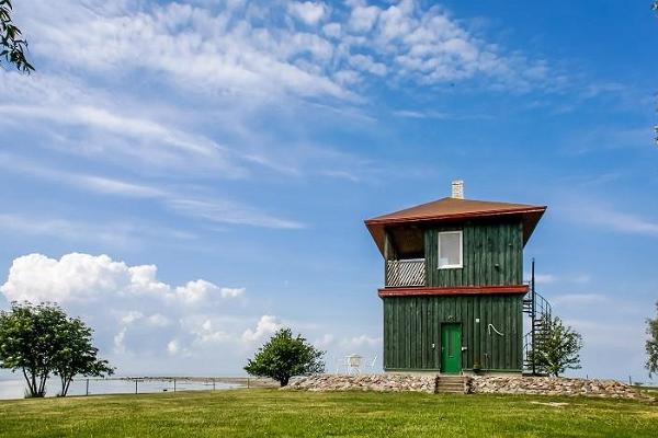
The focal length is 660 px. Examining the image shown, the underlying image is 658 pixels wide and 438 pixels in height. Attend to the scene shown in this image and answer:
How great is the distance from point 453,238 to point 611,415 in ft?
44.7

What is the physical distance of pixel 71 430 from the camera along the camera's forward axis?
1572cm

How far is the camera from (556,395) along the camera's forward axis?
26297 mm

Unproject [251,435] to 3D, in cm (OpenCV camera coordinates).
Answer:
(-167, 467, 1418)

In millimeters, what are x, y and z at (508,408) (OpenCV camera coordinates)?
(5549, 5889, 20359)

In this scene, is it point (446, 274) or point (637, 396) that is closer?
point (637, 396)

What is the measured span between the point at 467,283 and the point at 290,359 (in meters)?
11.3

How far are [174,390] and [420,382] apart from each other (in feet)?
55.1

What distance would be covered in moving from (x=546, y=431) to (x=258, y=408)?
30.1ft

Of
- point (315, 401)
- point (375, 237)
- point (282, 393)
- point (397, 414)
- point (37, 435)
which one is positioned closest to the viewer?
point (37, 435)

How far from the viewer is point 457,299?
30.6 metres

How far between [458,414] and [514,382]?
34.6 feet

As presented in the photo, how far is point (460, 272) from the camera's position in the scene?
30969 mm

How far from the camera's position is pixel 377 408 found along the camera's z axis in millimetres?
20078

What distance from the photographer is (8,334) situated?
3594cm

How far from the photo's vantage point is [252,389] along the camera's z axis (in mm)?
35094

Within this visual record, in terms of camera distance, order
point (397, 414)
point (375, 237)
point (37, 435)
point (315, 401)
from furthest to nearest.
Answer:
point (375, 237)
point (315, 401)
point (397, 414)
point (37, 435)

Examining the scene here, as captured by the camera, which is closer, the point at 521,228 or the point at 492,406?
the point at 492,406

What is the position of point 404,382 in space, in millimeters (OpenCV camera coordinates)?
(3269, 7134, 28625)

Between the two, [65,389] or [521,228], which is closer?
[521,228]

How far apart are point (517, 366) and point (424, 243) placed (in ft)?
23.1

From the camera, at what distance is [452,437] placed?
1357 cm

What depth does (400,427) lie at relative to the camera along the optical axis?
592 inches
